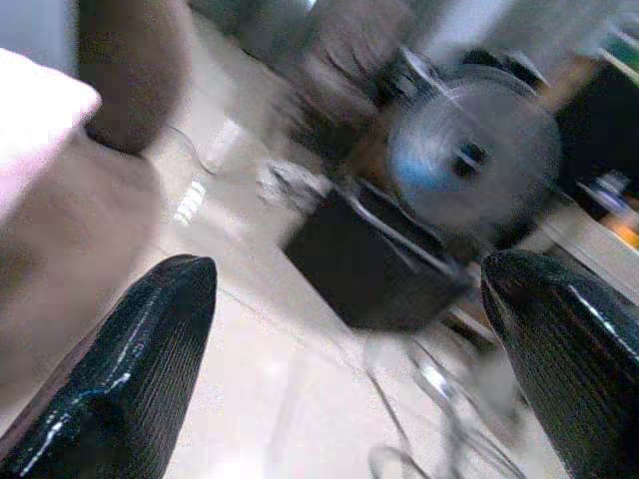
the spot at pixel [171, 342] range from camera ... 7.2 centimetres
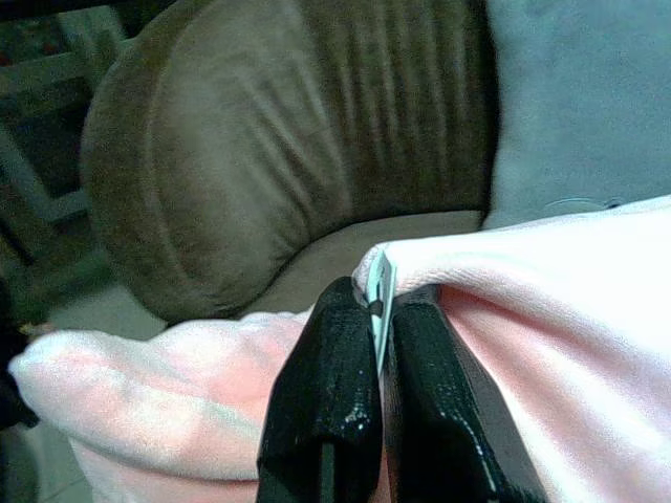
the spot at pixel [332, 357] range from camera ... 6.6 centimetres
